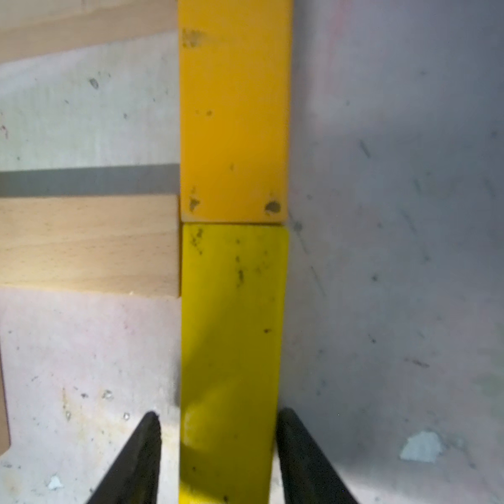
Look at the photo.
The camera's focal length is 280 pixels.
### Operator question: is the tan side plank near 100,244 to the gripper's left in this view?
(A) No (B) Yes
B

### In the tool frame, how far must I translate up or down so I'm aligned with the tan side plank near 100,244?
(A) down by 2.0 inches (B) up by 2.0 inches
B

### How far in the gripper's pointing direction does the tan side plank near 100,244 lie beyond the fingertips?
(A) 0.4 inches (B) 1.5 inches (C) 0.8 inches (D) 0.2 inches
C

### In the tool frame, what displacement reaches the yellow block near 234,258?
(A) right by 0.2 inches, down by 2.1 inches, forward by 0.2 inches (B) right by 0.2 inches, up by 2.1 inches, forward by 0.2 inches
B

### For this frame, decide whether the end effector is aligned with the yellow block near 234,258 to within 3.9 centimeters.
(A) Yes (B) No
B

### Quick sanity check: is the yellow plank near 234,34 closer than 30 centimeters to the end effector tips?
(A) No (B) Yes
B

